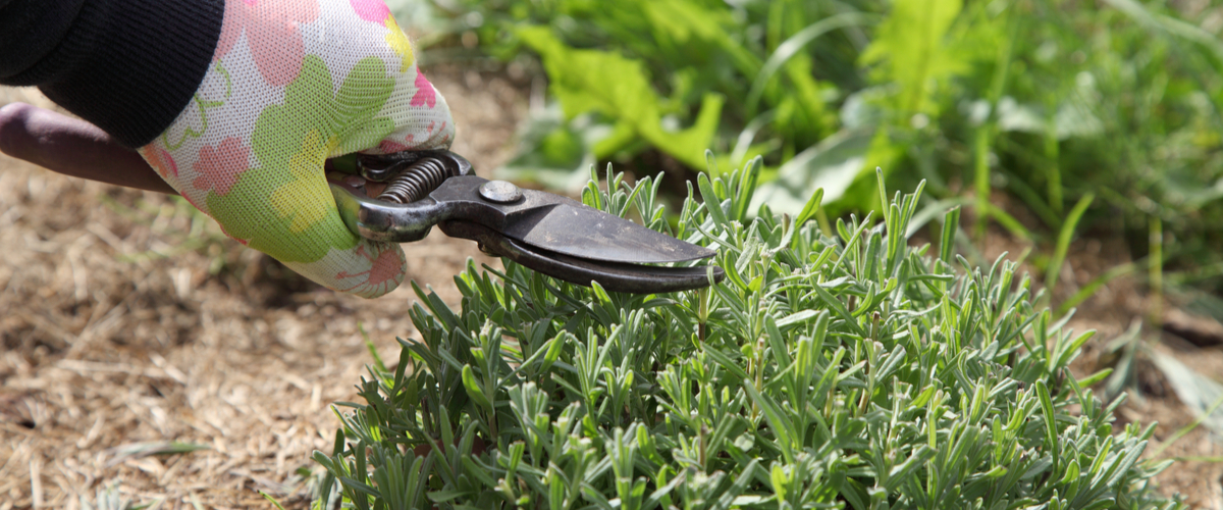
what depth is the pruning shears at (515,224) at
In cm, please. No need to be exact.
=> 31 centimeters
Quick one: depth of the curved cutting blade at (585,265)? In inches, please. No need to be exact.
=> 11 inches
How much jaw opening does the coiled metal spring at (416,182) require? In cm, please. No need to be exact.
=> 1 centimeter
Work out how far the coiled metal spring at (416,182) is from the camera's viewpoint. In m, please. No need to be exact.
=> 0.32 meters
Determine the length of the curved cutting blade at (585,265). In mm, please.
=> 80 millimeters
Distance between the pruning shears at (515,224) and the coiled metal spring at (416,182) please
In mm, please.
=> 36 millimeters
